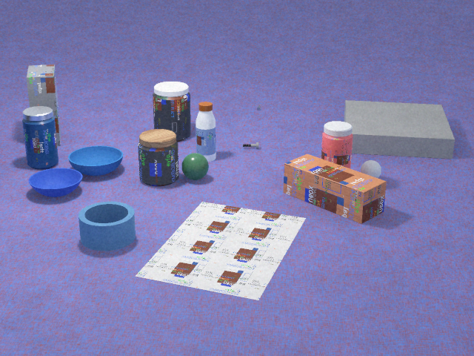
1. What depth does the camera see the bowl seen at (95, 159) at?
A. 5 feet
B. 10 feet
A.
2. Between point (218, 311) and the bottle seen at (206, 131), how far is it?
A. 1 foot
B. 2 feet
B.
3. Of the jar seen at (172, 108) and point (240, 272), which one is farther from the camera?
A. point (240, 272)
B. the jar seen at (172, 108)
B.
4. How far from the camera would you say point (266, 233) is?
A. 2 feet
B. 4 feet
B.
5. Which object, point (209, 254) or the bottle seen at (206, 131), has more distance to the camera?
A. point (209, 254)
B. the bottle seen at (206, 131)
B.
6. Depth to point (218, 311), please.
A. 2 feet
B. 4 feet
C. 8 feet
D. 6 feet
B.
7. quick check: point (342, 308) or point (351, 213) closer to cam?
A. point (351, 213)
B. point (342, 308)
B.
